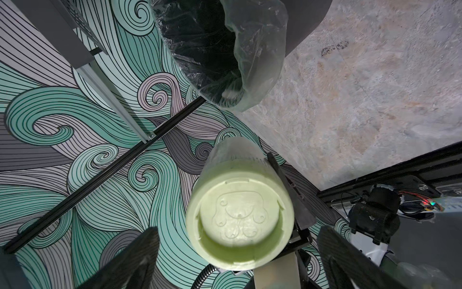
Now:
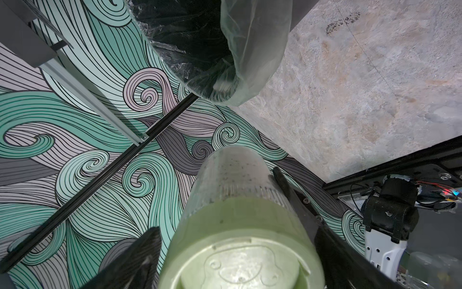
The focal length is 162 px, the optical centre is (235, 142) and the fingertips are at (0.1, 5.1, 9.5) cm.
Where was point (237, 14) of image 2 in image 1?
[246, 46]
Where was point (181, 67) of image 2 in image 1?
[195, 76]
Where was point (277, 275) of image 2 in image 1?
[264, 215]
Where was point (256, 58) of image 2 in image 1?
[259, 76]
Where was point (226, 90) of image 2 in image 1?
[233, 98]
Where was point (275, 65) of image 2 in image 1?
[273, 82]
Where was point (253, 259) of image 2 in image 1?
[248, 201]
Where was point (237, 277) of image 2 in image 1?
[237, 214]
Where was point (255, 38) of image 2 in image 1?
[258, 63]
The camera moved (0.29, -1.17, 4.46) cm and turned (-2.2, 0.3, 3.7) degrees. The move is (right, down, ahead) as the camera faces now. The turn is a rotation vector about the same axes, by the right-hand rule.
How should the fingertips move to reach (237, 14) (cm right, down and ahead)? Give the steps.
Same point in image 1: (246, 46)
Lens distortion: small
Without the rotation = (246, 46) rotated by (2.2, -0.3, -3.7) degrees = (239, 37)
Shift in y = 37 - 14 = 23 px
Pixels from centre = 37 - 142 = -105 px
Depth = (focal length · move down - pixels from centre · move ahead) / shift = (162 · (-1.17) - (-105) · 4.46) / 23 = (-189.54 - (-468.3)) / 23 = 278.76 / 23 = 12.1 cm
Right of the camera ≈ 0.2 cm
Down from the camera ≈ -9.0 cm
Offset = (right, down, depth) - fingertips = (0.2, -9.0, 12.1) - (0.1, 5.1, 9.5) = (0.1, -14.1, 2.6) cm
Is that point where the fingertips would close? no
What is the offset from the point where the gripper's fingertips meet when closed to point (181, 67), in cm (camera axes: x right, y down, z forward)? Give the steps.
Same point in image 1: (195, 76)
Lens distortion: small
Without the rotation = (195, 76) rotated by (2.2, -0.3, -3.7) degrees = (189, 71)
Shift in x = 189 - 181 = 8 px, too small to triangulate
Depth by eye ≈ 27.0 cm
Right of the camera ≈ -9.0 cm
Down from the camera ≈ -11.7 cm
Offset = (right, down, depth) - fingertips = (-9.0, -11.7, 27.0) - (0.1, 5.1, 9.5) = (-9.1, -16.8, 17.5) cm
Is that point where the fingertips would close? no
